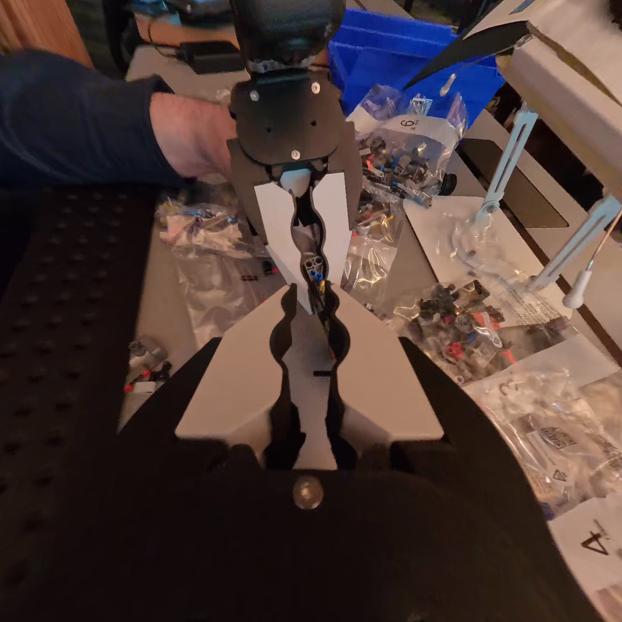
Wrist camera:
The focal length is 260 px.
Is the separation between the assembly @ (314, 266) and the camera under 10 in? (yes/no)
yes

Is the separation between the black perforated mat @ (67, 303) and the camera under 4 in? (yes/no)
no

Is the separation between the booklet @ (572, 84) and the camera under 5 in? (yes/no)
no

Is the separation between the stand @ (500, 186) and the camera under 30 in? (yes/no)
yes

Is the separation between the spot at (120, 70) and the camera under 30 in? (yes/no)
no

Is the separation between the spot at (302, 418) and the camera under 17 in? (yes/no)
yes

Distance of the spot at (370, 305) from the lens?
around 11.0 in

How much distance separates the camera from the spot at (230, 285)?
around 10.3 in

